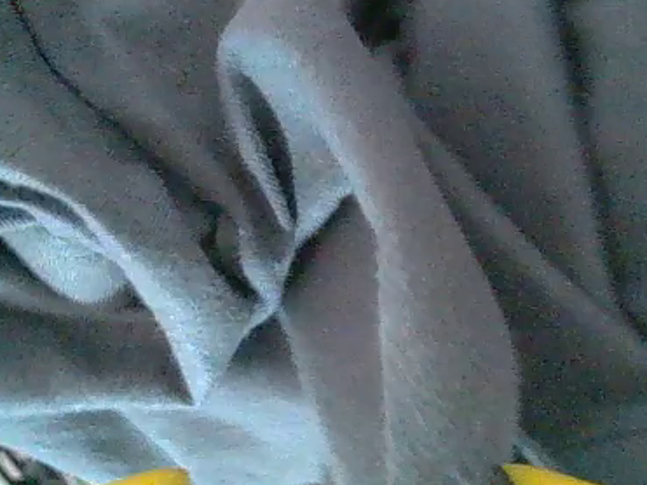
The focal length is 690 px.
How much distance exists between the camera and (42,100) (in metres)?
0.108

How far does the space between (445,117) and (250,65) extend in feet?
0.171

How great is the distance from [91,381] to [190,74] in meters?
0.063

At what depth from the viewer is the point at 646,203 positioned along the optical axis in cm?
11.6

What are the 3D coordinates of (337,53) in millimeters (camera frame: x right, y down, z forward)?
(2, -27, 98)

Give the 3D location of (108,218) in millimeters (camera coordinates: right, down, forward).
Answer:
(-33, -4, 106)

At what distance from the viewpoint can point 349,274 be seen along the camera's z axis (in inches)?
4.74

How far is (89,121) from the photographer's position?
0.367ft

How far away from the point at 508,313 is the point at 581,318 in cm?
1.2

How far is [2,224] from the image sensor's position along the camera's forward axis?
116 millimetres

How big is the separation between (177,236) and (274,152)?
0.022m

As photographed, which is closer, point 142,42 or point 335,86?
point 335,86

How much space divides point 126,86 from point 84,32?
0.012m

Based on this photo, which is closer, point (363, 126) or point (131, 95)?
point (363, 126)

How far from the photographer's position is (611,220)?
0.396 ft

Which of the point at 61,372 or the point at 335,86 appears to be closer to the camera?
the point at 335,86

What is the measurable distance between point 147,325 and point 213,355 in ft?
0.076

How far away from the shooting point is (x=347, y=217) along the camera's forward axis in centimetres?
12.2

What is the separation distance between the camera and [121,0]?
118 mm

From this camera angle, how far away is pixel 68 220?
0.111 m

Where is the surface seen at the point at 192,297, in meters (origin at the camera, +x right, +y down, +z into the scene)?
(-0.022, 0.009, 0.113)
